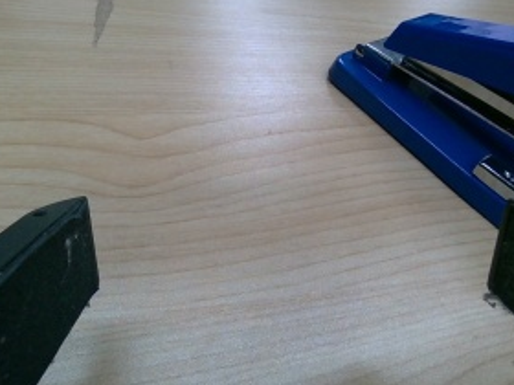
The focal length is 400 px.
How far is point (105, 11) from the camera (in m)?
0.21
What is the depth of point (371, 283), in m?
0.13
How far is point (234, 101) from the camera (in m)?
0.18
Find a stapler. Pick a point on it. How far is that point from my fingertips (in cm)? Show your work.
Where the fingertips would meet: pixel (287, 212), depth ~ 11.2 cm
Stapler: pixel (507, 99), depth ~ 15.8 cm
Forward = object depth - fingertip depth = 15.8 - 11.2 = 4.6 cm
Right of the fingertips ~ 9.2 cm
Down from the fingertips ~ -4.4 cm
Total distance = sqrt(forward**2 + right**2 + down**2) = sqrt(4.6**2 + 9.2**2 + (-4.4)**2) = 11.2 cm
